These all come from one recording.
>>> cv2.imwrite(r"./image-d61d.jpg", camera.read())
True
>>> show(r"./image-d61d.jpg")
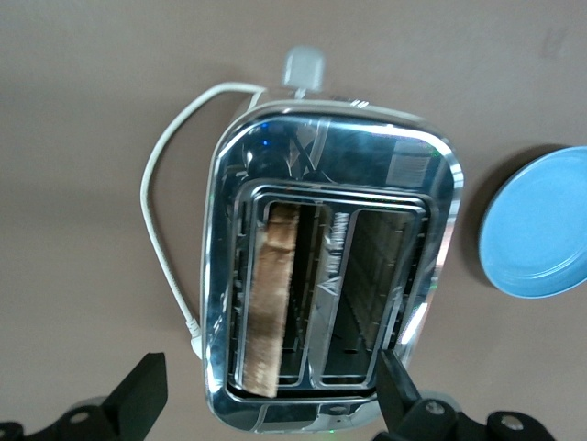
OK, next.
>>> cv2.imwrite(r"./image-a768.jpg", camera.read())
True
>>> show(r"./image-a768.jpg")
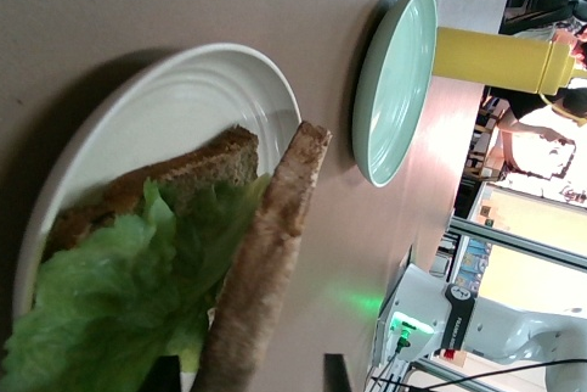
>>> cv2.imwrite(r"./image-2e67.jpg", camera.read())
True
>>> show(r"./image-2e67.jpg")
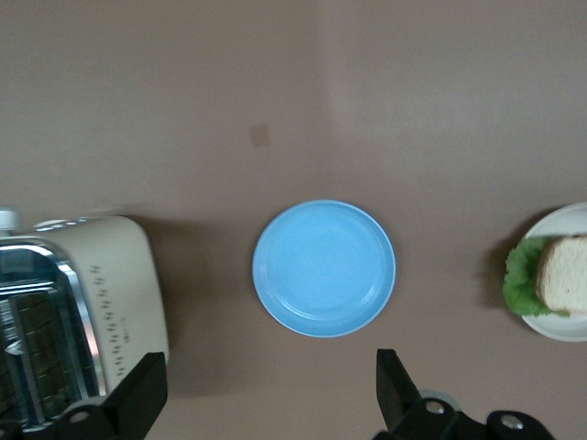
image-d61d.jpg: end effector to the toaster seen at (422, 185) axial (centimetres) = 5
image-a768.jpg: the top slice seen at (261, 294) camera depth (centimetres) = 16
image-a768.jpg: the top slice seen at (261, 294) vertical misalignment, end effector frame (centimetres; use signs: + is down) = -3
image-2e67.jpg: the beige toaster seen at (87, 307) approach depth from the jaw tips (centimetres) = 18
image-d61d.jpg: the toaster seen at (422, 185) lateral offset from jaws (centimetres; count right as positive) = +8
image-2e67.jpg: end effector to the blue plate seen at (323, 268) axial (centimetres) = 35
